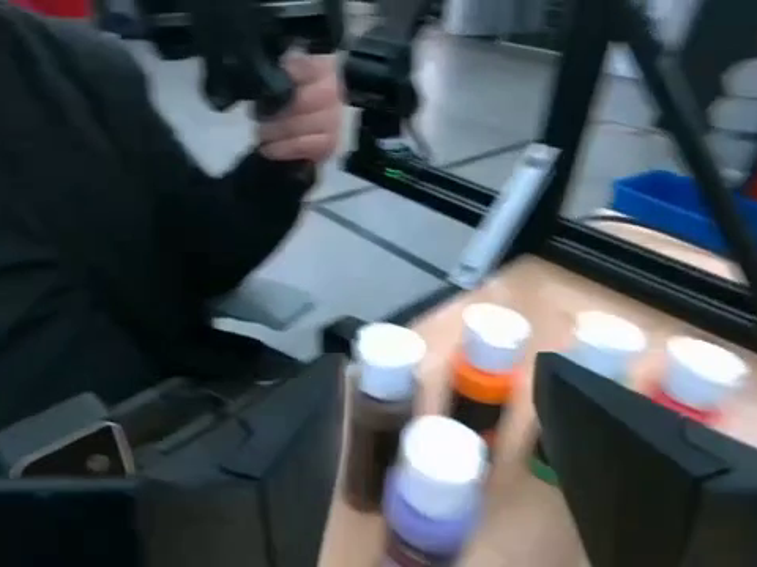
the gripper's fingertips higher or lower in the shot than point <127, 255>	lower
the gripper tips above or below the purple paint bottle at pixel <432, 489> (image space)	above
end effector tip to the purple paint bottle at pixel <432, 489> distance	8 cm
